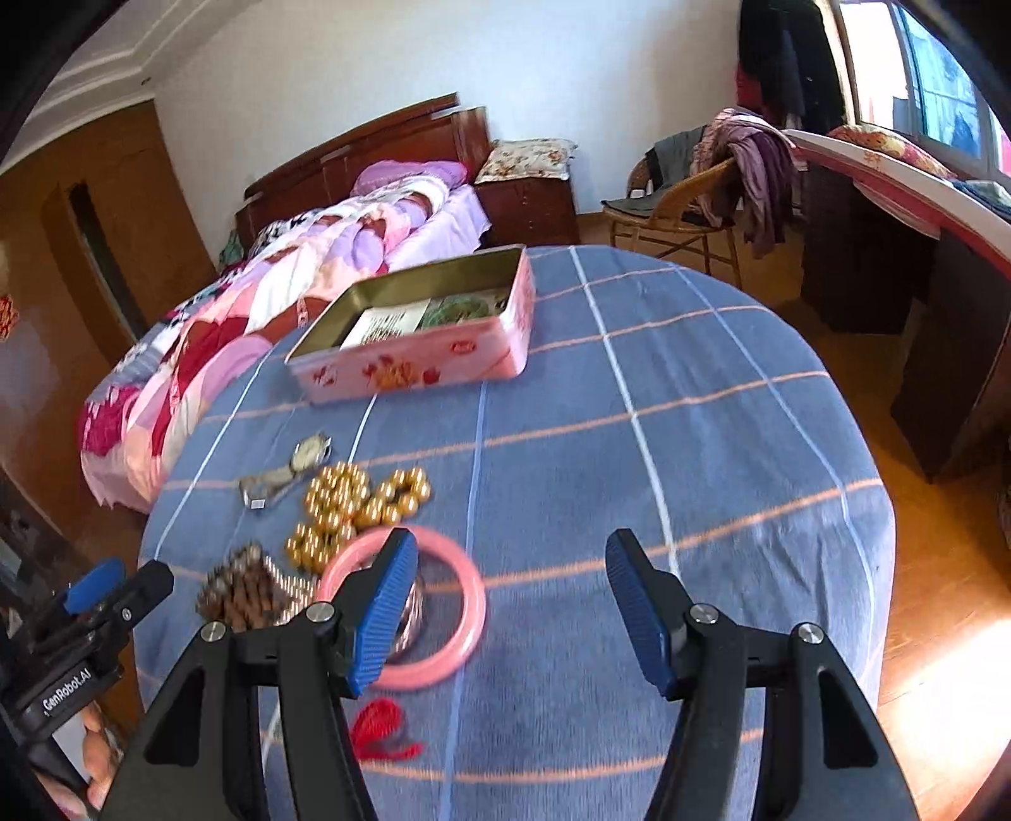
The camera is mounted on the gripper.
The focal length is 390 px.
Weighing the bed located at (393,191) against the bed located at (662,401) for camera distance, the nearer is the bed located at (662,401).
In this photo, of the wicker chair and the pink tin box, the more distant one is the wicker chair.
